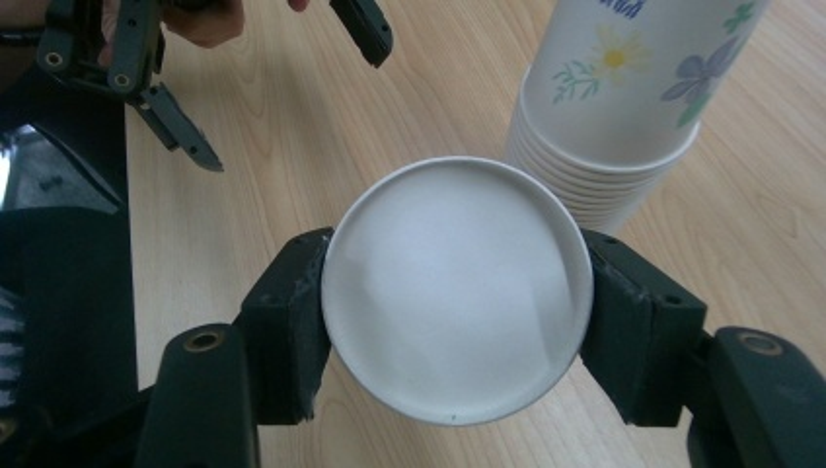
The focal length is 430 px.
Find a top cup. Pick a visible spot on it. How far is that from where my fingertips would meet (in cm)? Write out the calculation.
Where the fingertips would meet: pixel (445, 258), depth ~ 11.2 cm
Top cup: pixel (632, 65), depth ~ 12.7 cm
Forward = object depth - fingertip depth = 12.7 - 11.2 = 1.5 cm
Right of the fingertips ~ 5.8 cm
Down from the fingertips ~ -5.7 cm
Total distance = sqrt(forward**2 + right**2 + down**2) = sqrt(1.5**2 + 5.8**2 + (-5.7)**2) = 8.3 cm
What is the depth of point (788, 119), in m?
0.28
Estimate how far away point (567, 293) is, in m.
0.09
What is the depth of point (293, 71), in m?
0.34
